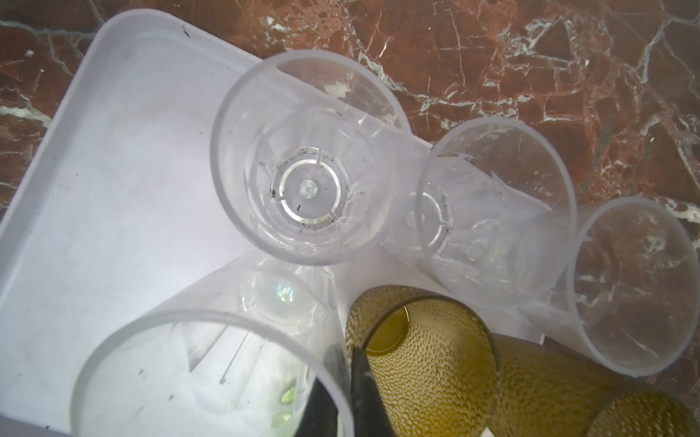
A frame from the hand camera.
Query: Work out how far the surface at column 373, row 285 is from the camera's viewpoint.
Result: Roughly 19.3 cm.
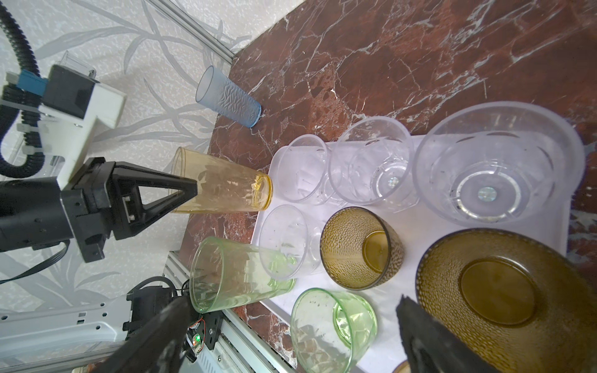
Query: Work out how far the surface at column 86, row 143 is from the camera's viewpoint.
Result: Roughly 18.1 cm.
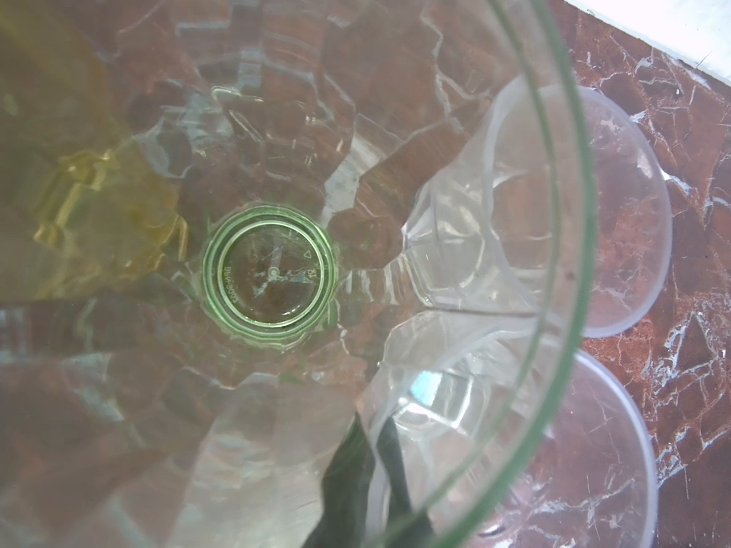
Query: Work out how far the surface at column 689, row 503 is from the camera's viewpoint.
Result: Roughly 21.9 cm.
